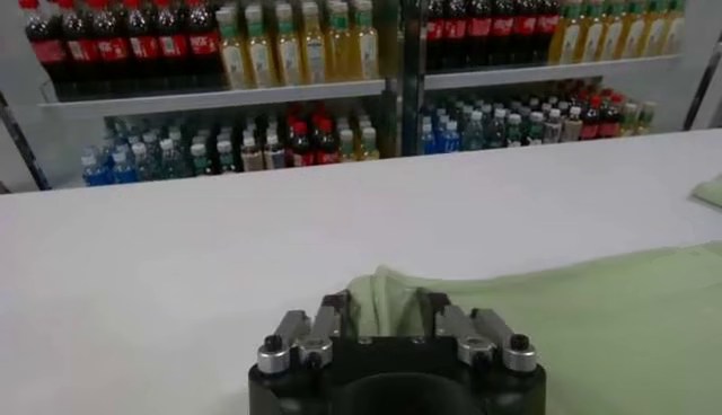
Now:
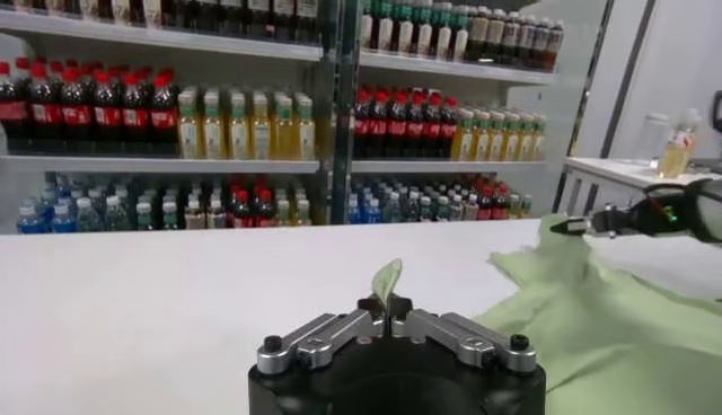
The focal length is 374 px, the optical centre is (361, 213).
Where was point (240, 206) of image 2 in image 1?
[299, 141]
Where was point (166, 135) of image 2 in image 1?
[210, 64]
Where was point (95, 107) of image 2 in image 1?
[130, 38]
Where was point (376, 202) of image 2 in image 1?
[453, 125]
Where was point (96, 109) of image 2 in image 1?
[131, 41]
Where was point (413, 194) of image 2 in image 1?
[499, 112]
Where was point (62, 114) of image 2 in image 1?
[98, 50]
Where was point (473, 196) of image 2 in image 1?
[575, 109]
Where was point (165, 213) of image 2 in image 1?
[220, 154]
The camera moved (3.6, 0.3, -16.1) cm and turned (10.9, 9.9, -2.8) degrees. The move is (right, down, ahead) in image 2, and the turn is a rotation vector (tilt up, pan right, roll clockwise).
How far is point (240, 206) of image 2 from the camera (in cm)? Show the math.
Match in image 1: (299, 141)
Lens distortion: small
With the camera's turn undone = (299, 141) rotated by (-10.9, -9.9, 2.8) degrees = (234, 207)
Disparity in x = 234 - 240 = -6 px, too small to triangulate
Depth ≈ 123.7 cm
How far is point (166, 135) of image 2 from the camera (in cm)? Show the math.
Match in image 1: (210, 64)
Lens distortion: small
With the camera's turn undone = (210, 64) rotated by (-10.9, -9.9, 2.8) degrees = (147, 124)
Disparity in x = 147 - 166 = -19 px
Pixels from centre = 147 - 361 = -214 px
Depth = (focal length · move right - pixels from centre · move ahead) / disparity = (374 · 3.6 - (-214) · (-16.1)) / (-19) = (1346.4 - 3445.4) / (-19) = -2099 / (-19) = 110.5 cm
